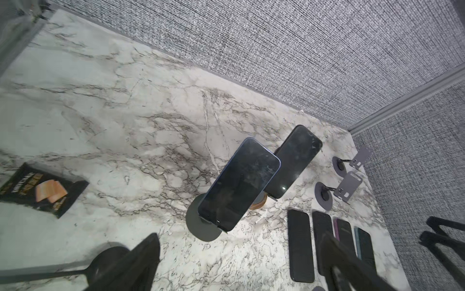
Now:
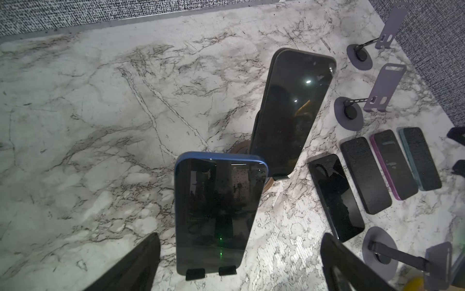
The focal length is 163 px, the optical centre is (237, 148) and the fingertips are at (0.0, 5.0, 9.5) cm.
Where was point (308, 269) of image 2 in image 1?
[264, 286]
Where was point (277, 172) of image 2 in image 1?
[270, 192]
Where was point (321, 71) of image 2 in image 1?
[313, 145]
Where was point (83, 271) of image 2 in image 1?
[125, 184]
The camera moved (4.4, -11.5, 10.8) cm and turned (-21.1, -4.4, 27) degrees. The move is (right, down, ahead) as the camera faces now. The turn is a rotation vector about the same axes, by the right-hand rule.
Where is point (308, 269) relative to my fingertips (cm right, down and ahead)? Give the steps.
Same point in image 1: (264, 286)
Lens distortion: small
Corrected for the turn = (264, 286) rotated by (21.1, 4.4, -27) degrees = (309, 184)
Shift in y = 184 - 269 = -85 px
Pixels from centre = 184 - 148 = 36 px
Depth = (focal length * move down - pixels from centre * move ahead) / shift = (163 * (-11.5) - 36 * 10.8) / (-85) = (-1874.5 - 388.8) / (-85) = -2263.3 / (-85) = 26.6 cm
Right of the camera ≈ 11.7 cm
Down from the camera ≈ 18.5 cm
Offset = (right, down, depth) - fingertips = (11.7, 18.5, 26.6) - (0.0, 5.0, 9.5) = (11.7, 13.5, 17.1) cm
If I closed now, would that point be between the fingertips? no
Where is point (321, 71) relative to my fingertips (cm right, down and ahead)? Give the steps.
Same point in image 1: (313, 145)
Lens distortion: small, but non-square pixels can throw off triangulation
Estimated depth ≈ 15.8 cm
Right of the camera ≈ 8.2 cm
Down from the camera ≈ -7.0 cm
Offset = (right, down, depth) - fingertips = (8.2, -7.0, 15.8) - (0.0, 5.0, 9.5) = (8.2, -12.0, 6.3) cm
If I closed now, would that point be between the fingertips? no
